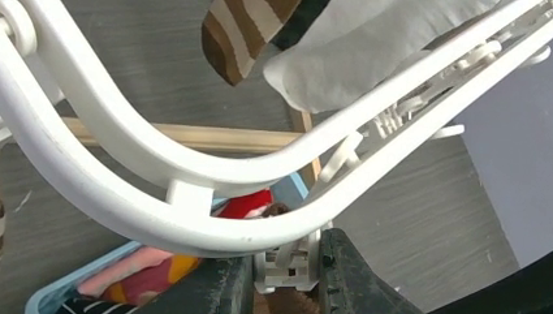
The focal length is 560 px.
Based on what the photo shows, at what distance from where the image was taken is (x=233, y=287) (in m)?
0.101

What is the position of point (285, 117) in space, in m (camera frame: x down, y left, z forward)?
(-0.050, -0.012, 0.730)

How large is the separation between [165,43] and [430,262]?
454 millimetres

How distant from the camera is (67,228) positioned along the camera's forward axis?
53.0 centimetres

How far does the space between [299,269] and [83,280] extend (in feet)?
1.274

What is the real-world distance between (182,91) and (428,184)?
0.394 meters

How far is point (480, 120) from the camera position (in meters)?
0.897

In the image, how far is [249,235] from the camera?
0.343ft

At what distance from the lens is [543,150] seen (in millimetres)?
825

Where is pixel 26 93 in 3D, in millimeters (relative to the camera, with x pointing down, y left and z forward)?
(-10, 38, 87)

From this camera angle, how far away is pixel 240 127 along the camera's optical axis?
68.4cm

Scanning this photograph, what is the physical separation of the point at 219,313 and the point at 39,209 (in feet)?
1.575

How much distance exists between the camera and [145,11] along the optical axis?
0.671 m

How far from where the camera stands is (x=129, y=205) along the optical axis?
91 millimetres

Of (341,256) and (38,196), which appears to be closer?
(341,256)

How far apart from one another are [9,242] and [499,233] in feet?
2.301

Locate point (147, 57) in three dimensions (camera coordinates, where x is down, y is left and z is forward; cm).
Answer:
(-11.3, 14.7, 64.9)

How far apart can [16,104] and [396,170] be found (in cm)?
74.8

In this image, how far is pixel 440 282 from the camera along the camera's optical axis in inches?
30.24
